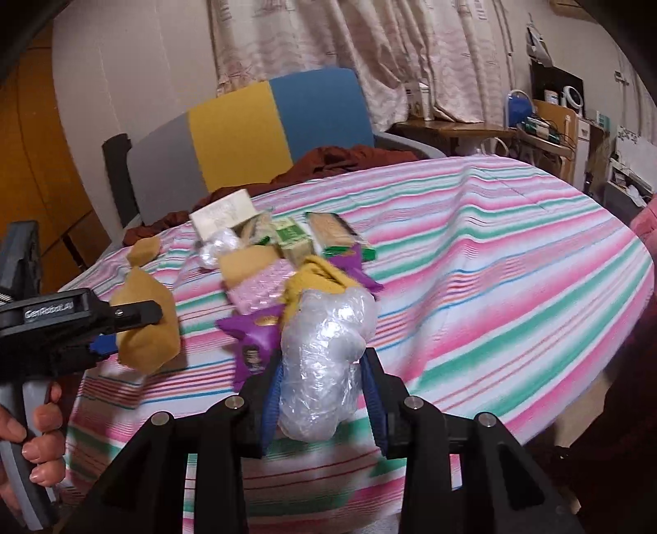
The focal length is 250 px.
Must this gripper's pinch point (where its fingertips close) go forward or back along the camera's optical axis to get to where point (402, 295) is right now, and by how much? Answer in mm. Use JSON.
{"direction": "forward", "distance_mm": 92}

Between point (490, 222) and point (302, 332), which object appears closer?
point (302, 332)

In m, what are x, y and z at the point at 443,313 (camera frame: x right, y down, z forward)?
(0.093, 0.020, 0.179)

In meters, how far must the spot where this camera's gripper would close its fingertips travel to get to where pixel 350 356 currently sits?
0.02

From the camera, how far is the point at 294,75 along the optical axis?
31.01 inches

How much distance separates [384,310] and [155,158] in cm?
117.1

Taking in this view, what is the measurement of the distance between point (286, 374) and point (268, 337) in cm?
6.7

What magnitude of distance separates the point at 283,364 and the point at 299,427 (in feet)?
0.10

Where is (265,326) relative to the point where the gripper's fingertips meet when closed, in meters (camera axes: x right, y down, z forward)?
(-0.041, -0.009, 0.041)

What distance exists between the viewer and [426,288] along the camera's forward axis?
0.22 m

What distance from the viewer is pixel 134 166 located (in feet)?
2.72

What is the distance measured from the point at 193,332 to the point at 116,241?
89.1cm

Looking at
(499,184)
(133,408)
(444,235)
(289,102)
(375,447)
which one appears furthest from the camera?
(289,102)

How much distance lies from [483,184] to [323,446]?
0.47m

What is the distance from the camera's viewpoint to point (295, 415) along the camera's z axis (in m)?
0.09

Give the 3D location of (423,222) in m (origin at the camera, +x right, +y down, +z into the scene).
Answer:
(0.136, -0.086, 0.312)

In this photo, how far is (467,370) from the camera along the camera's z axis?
0.15m

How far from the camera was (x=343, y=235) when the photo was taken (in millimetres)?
277

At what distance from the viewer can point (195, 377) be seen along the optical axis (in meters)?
0.19

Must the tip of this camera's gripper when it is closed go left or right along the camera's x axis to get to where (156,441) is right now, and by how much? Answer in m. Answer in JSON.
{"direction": "left", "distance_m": 0.049}

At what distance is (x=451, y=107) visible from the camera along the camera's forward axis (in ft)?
3.01

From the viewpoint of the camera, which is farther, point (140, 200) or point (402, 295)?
point (140, 200)

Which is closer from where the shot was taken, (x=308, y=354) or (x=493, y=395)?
(x=308, y=354)

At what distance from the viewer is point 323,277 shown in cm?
18.0

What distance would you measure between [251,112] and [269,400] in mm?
1087

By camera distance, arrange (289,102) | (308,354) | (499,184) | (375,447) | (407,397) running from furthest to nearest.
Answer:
(289,102)
(499,184)
(375,447)
(308,354)
(407,397)

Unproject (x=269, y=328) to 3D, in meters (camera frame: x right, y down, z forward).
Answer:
(-0.036, 0.029, 0.170)
